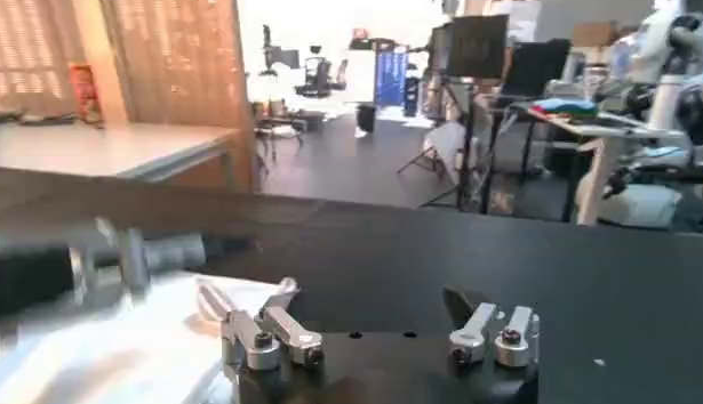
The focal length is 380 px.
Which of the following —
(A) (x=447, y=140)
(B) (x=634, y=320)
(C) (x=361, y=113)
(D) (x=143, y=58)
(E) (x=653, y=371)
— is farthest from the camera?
(C) (x=361, y=113)

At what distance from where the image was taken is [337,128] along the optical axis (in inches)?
230.24

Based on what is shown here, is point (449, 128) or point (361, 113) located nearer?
point (449, 128)

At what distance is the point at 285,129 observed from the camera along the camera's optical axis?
5.55 meters

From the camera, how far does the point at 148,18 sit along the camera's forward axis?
147.8 centimetres

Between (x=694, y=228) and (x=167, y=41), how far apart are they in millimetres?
3250

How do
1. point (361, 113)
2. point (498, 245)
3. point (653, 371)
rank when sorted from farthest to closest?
point (361, 113) > point (498, 245) > point (653, 371)

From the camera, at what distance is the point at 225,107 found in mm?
1502

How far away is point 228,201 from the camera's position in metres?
0.70

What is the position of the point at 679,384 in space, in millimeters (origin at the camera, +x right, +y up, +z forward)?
(282, -156, 314)

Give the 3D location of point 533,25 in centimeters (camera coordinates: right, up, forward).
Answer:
(324.7, 314.8, 669.8)

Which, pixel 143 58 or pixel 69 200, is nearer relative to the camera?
pixel 69 200

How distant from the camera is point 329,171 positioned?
376.4 cm

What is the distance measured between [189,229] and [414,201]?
2.53m

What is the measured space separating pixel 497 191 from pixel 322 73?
4.90 m

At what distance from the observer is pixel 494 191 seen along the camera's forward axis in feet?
9.76

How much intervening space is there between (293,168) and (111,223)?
3247 mm

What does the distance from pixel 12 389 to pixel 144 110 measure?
1560mm

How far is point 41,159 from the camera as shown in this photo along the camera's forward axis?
0.98m

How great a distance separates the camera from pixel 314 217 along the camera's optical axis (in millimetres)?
641

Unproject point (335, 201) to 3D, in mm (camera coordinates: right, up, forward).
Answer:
(-29, 1, 701)

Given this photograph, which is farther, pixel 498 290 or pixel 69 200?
pixel 69 200

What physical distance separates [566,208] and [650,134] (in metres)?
1.05
